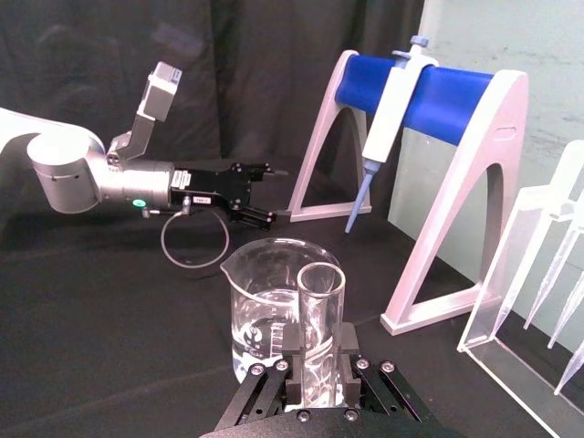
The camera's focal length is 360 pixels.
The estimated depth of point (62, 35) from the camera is 66 cm.
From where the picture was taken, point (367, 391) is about 13 cm away.
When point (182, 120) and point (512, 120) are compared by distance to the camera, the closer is point (512, 120).
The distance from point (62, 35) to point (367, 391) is 80 cm.
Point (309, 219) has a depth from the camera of 64 cm.
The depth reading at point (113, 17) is 67 cm.
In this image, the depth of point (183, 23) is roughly 71 cm.
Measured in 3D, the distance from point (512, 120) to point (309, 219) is 37 cm.
